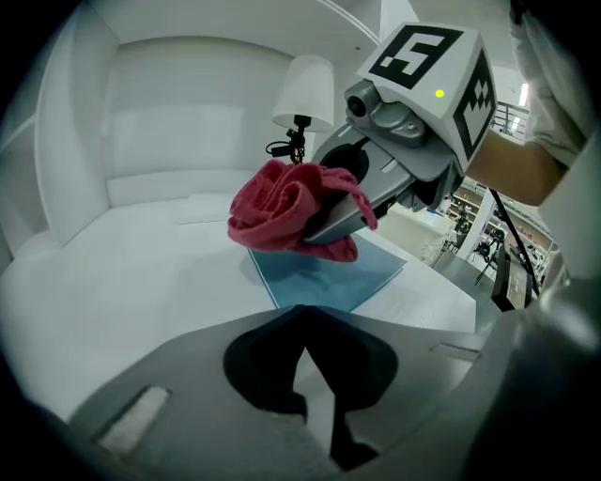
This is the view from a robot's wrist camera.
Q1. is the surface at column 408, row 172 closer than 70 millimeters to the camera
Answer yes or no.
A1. No.

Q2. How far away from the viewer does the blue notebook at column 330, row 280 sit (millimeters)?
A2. 156 millimeters.

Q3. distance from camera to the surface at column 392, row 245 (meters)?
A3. 0.280 meters.

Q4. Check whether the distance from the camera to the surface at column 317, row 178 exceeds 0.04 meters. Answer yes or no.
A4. Yes.

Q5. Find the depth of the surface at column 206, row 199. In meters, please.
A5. 0.319 meters.

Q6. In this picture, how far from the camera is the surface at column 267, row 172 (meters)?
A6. 0.110 meters.

